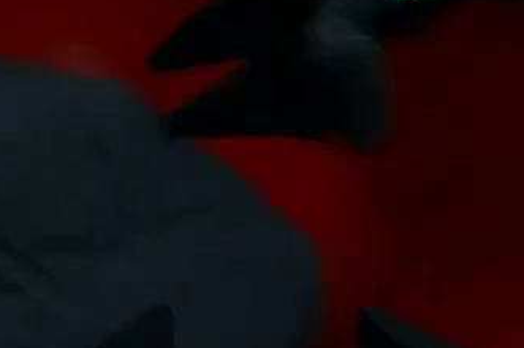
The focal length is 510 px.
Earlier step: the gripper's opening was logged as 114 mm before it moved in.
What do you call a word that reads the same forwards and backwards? A palindrome
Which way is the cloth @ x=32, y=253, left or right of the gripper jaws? In this image, the cloth @ x=32, y=253 sits on the gripper's left.
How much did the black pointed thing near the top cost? I can't tell from the photo.
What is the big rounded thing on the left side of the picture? It looks like a dark grey-blue, slightly creased piece of fabric, though the blur makes it hard to be sure.
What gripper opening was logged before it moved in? 114 mm
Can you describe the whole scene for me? The photo is very dark and blurry, with a deep red background. A large dark grey-blue shape with faint creases fills the lower left, and a black, pointed shape sits near the top. Small dark tips poke in along the bottom edge, probably parts of the gripper.
